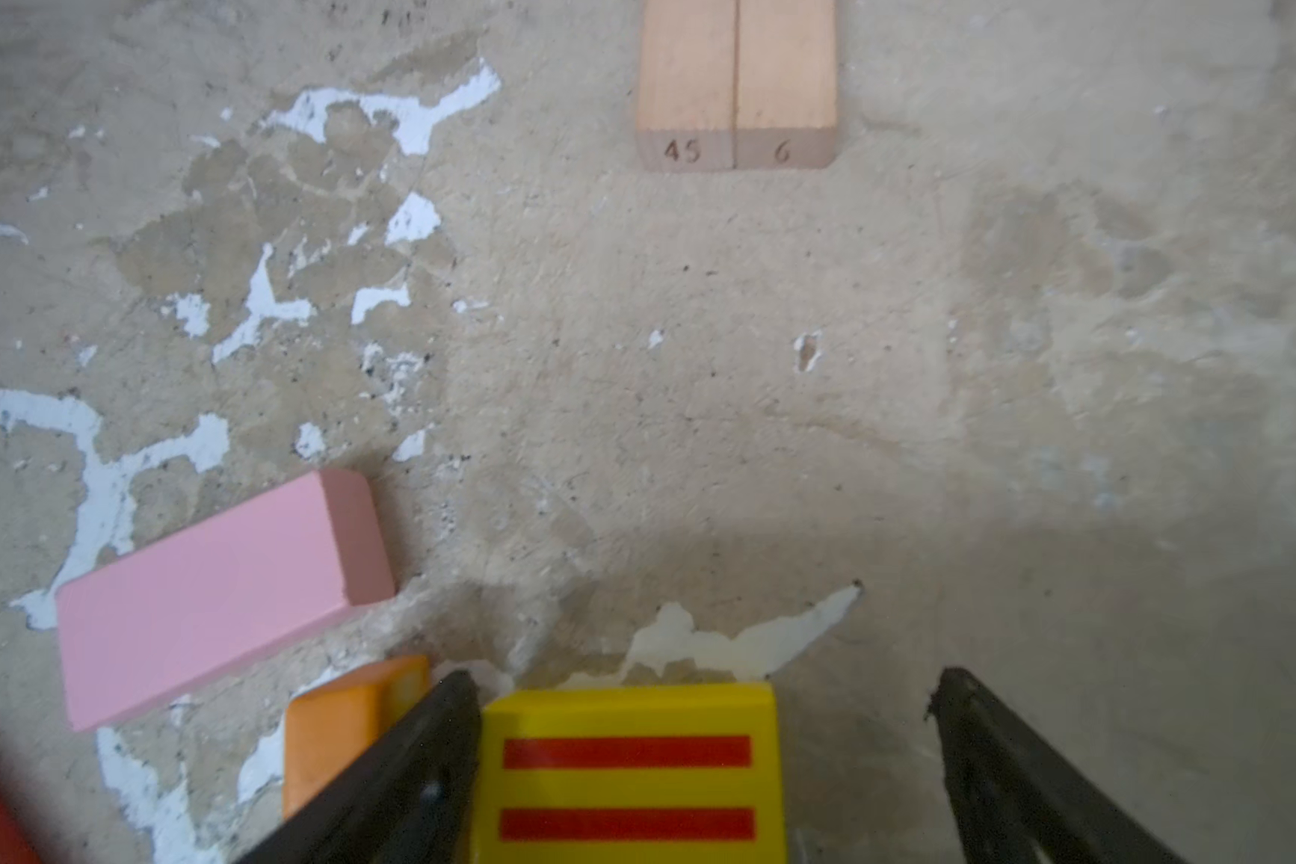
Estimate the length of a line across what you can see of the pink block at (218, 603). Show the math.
True size: about 3.1 cm
Edge pixels: (185, 530), (246, 663)
Size in the image = sqrt((246 - 185)^2 + (663 - 530)^2) = 146 px
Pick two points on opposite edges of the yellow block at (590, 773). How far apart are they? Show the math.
True size: about 5.3 cm
Edge pixels: (478, 773), (779, 773)
Size in the image = 779 - 478 = 301 px
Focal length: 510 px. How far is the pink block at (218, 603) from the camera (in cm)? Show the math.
Depth = focal length * true size / size in the image = 510 * 3.1 / 146 = 10.8 cm
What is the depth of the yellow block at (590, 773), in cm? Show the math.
Depth = focal length * true size / size in the image = 510 * 5.3 / 301 = 9.0 cm
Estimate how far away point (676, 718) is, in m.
0.09
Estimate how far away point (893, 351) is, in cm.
12.3
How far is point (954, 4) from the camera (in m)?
0.14
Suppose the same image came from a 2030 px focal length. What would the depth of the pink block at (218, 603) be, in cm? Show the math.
Depth = focal length * true size / size in the image = 2030 * 3.1 / 146 = 43.1 cm
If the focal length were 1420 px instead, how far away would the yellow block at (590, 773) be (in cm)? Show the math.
Depth = focal length * true size / size in the image = 1420 * 5.3 / 301 = 25.0 cm
